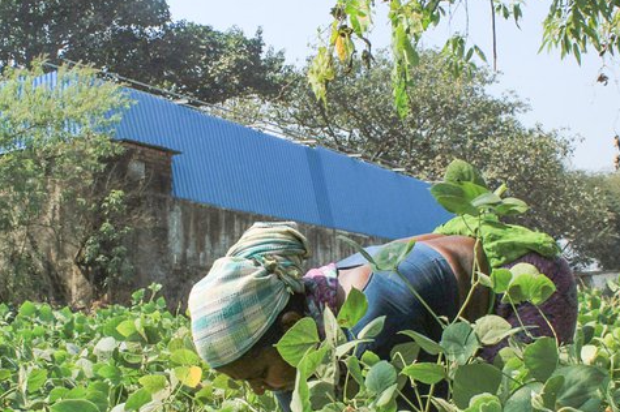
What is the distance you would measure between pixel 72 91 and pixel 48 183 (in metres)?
1.48

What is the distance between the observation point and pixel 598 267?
114 feet

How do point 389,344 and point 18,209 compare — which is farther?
point 18,209

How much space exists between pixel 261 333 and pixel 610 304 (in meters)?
4.27

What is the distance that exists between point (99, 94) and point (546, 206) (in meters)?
19.6

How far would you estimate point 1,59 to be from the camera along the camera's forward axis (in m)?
29.7

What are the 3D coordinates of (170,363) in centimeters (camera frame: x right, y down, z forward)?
(-31, 34, 196)

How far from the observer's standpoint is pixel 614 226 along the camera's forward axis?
34.3 metres

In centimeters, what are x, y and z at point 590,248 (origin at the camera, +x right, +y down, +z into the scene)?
(1029, 158, 3381)

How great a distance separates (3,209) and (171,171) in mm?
3987

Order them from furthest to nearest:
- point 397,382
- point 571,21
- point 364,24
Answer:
point 571,21 → point 364,24 → point 397,382

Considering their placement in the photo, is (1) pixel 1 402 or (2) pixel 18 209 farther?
(2) pixel 18 209

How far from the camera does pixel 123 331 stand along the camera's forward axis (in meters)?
1.97

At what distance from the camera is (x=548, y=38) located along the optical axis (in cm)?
494

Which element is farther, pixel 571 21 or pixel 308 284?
pixel 571 21

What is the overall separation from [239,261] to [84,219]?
43.6 feet

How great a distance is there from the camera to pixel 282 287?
193cm

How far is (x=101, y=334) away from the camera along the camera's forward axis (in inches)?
115

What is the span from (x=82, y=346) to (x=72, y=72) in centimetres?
1246

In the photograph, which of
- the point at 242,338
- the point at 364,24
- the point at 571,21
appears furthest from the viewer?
the point at 571,21

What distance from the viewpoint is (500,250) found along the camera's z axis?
75.6 inches

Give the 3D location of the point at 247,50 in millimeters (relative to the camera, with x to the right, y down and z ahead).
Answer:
(-2198, -5422, 31998)

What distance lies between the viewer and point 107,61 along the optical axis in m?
31.1
